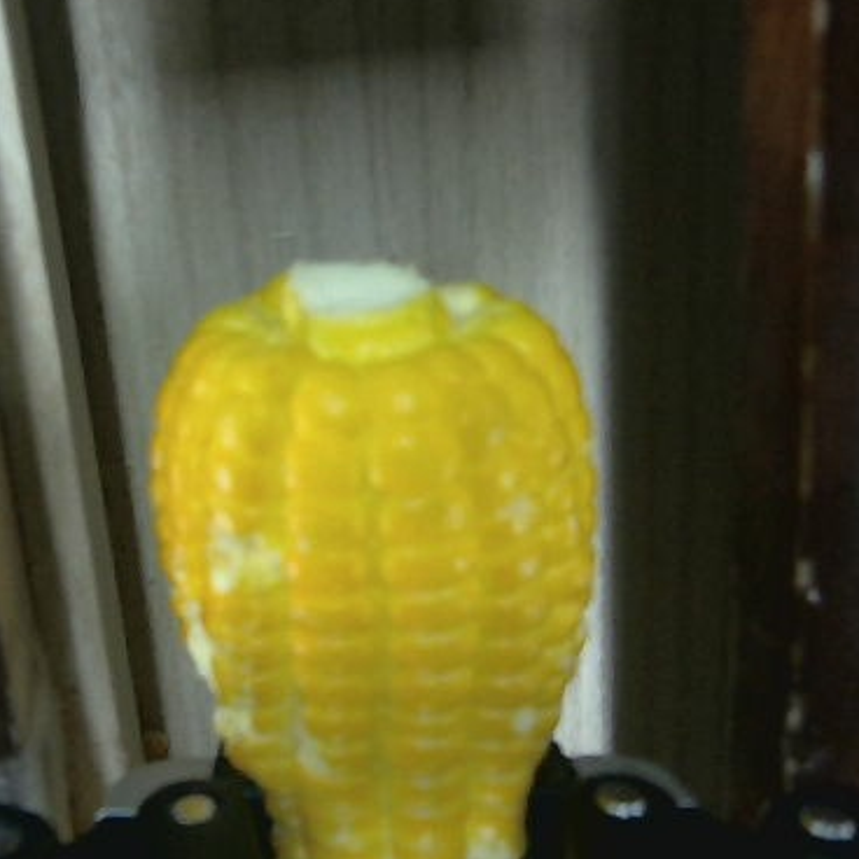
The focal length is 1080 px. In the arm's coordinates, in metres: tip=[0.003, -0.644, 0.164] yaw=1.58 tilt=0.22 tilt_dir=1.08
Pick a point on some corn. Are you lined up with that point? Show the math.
Corn: at (374, 554)
Going straight down, the gripper lands at: (221, 397)
Error right in the image ≈ -0.012 m (measured parallel to the ground, though from here the point appears right of the landing spot)
Error up in the image ≈ 0.047 m (measured parallel to the ground, though from here the point appears below the landing spot)
Image right, in the arm's axes = (cos(yaw), sin(yaw)) = (cos(1.58), sin(1.58)) = (-0.009, 1.000)
Image up, in the arm's axes = (-sin(yaw), cos(yaw)) = (-1.000, -0.009)
Move = error right × image right + error up × image up = -0.012 × (-0.009, 1.000) + 0.047 × (-1.000, -0.009) = (-0.047, -0.012) m
New position = tip + move = (0.003, -0.644) + (-0.047, -0.012) = (-0.044, -0.656) m
Distance to move = √((-0.047)² + (-0.012)²) = 0.049 m
Lined up (within 0.02 m)? 0.049 ≥ 0.02, so no
